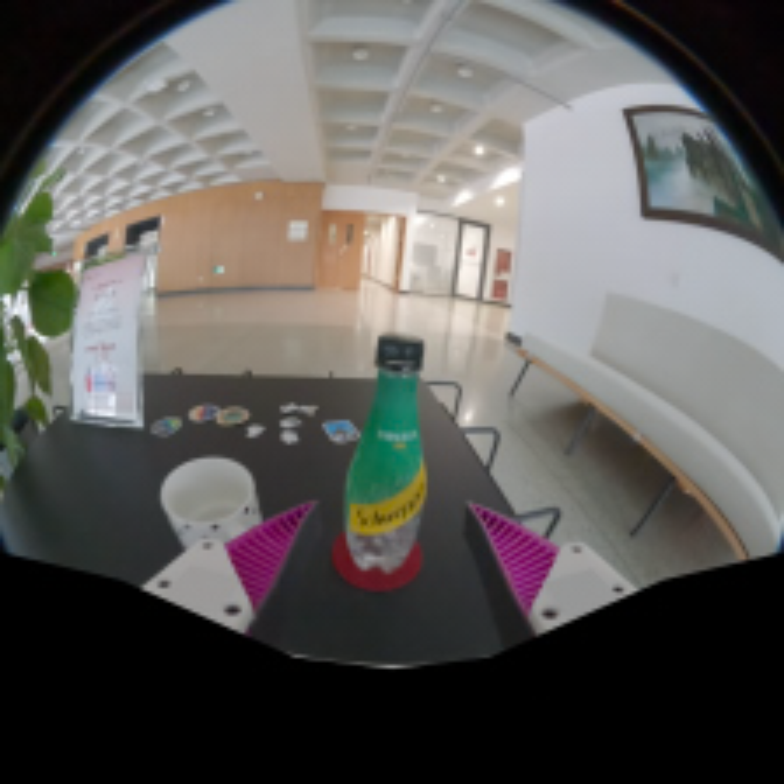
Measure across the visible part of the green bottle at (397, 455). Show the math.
Actual size ≈ 4.5 cm
Edge pixels: (355, 455), (421, 455)
Apparent size = 421 - 355 = 66 px
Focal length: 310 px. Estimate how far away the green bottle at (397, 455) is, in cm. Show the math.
Distance = focal length × actual size / apparent size = 310 × 4.5 / 66 = 21.1 cm
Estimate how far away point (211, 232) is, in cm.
589.1
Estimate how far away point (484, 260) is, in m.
6.775
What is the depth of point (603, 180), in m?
1.545
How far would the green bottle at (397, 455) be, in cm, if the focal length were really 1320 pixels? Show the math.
Distance = focal length × actual size / apparent size = 1320 × 4.5 / 66 = 90.0 cm
